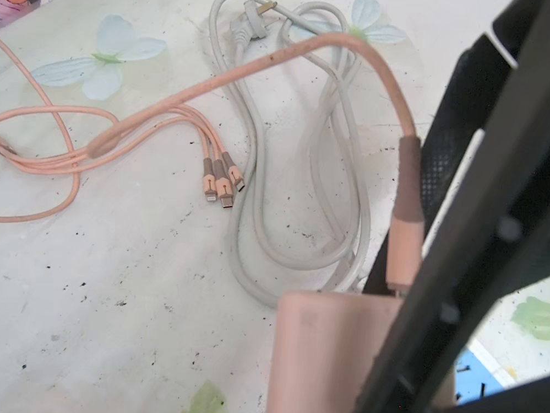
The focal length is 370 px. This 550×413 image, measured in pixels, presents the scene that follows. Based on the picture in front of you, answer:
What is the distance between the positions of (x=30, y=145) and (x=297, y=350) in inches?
13.50

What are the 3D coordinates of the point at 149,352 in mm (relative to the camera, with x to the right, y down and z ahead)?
(-73, 84, 247)

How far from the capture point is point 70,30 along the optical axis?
0.429 meters

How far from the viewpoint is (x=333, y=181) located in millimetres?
293

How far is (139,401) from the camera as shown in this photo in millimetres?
233

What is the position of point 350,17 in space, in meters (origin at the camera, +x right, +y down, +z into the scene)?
(0.084, -0.189, 0.398)

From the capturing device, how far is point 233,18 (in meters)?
0.415

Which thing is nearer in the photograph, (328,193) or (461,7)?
(328,193)

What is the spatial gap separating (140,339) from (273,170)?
143 millimetres

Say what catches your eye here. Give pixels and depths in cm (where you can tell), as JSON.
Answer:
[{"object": "plug", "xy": [328, 382], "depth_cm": 7.5}, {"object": "pink cable", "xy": [177, 101]}]

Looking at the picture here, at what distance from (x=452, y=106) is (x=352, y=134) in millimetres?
226

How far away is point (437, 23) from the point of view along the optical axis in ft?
1.238

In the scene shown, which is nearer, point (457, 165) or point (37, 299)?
point (457, 165)

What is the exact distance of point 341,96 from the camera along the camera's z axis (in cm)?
33.8

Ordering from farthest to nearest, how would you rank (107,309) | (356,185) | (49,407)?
(356,185), (107,309), (49,407)

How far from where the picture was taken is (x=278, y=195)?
0.293 m

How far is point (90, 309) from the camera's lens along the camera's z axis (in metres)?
0.268

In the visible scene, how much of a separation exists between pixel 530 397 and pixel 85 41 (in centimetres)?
46.0
